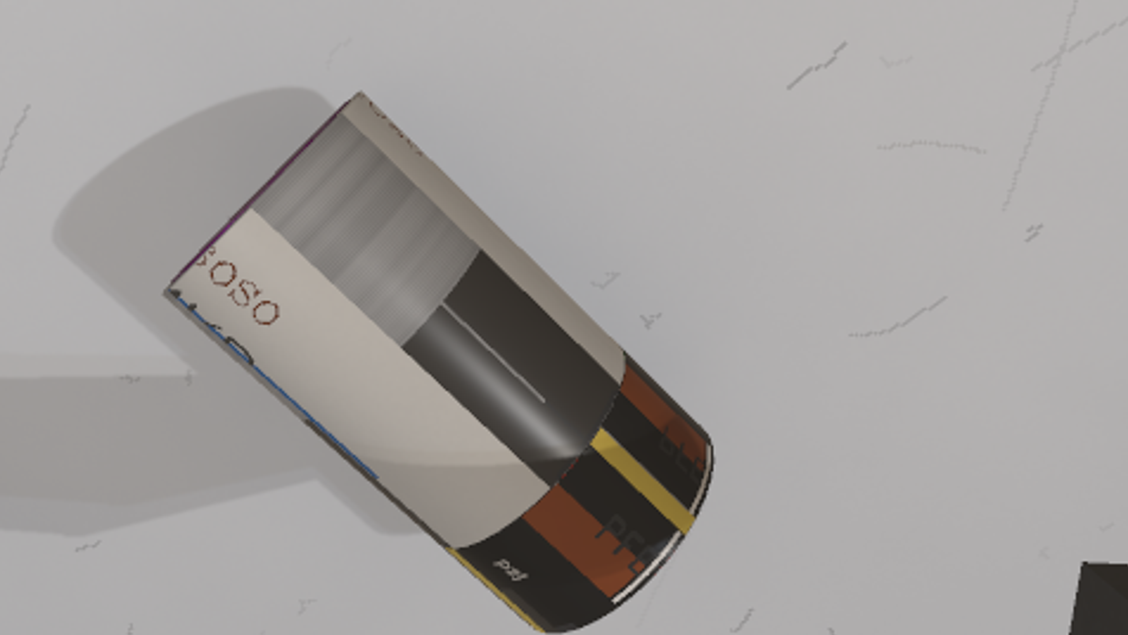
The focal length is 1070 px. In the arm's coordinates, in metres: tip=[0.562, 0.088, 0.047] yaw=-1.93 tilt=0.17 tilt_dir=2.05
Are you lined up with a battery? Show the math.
Battery: at (451, 373)
Spot straight below the gripper: (473, 417)
Gap right in the image ≈ -0.003 m
Gap up in the image ≈ 0.005 m
Image right, in the arm's axes = (cos(yaw), sin(yaw)) = (cos(-1.93), sin(-1.93)) = (-0.352, -0.936)
Image up, in the arm's axes = (-sin(yaw), cos(yaw)) = (0.936, -0.352)
Move = gap right × image right + gap up × image up = -0.003 × (-0.352, -0.936) + 0.005 × (0.936, -0.352) = (0.006, 0.001) m
New position = tip + move = (0.562, 0.088) + (0.006, 0.001) = (0.568, 0.089) m
Length of the move = √(0.006² + 0.001²) = 0.006 m
Lined up (within 0.02 m)? 0.006 < 0.02, so yes
